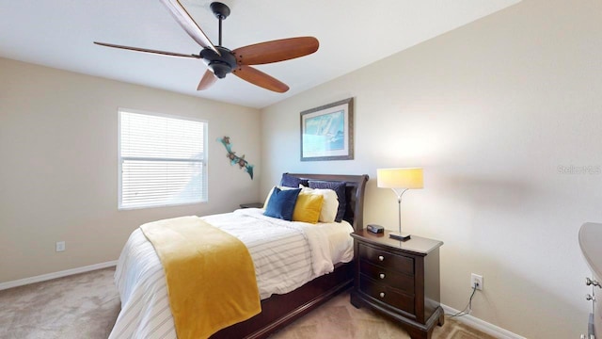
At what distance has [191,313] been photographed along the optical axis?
1.29 m

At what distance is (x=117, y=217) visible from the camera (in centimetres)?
309

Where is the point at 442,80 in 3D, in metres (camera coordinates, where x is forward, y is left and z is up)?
(2.07, -1.31, 0.82)

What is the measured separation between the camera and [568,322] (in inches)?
57.9

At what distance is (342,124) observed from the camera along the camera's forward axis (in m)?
2.90

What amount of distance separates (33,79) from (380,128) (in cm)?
406

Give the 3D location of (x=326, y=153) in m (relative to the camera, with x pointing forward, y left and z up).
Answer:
(3.12, -0.36, 0.22)

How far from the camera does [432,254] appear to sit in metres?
1.79

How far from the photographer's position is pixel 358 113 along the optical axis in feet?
9.00

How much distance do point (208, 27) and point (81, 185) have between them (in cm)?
263

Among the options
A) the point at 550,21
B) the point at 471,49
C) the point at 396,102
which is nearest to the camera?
the point at 550,21

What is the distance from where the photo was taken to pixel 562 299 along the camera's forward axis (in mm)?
1497

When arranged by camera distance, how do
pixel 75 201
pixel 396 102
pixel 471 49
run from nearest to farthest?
pixel 471 49 → pixel 396 102 → pixel 75 201

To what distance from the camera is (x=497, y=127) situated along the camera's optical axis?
1.77m

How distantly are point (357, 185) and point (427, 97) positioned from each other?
113 centimetres

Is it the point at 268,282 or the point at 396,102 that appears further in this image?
the point at 396,102

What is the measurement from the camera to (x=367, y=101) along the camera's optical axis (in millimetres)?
2654

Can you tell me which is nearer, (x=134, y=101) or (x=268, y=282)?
(x=268, y=282)

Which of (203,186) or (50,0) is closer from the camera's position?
(50,0)

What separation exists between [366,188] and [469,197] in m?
1.00

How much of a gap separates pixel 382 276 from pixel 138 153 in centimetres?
357

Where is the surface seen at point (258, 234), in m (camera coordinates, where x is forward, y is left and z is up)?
(1.91, 0.37, -0.55)

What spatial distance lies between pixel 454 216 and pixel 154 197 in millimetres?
3882
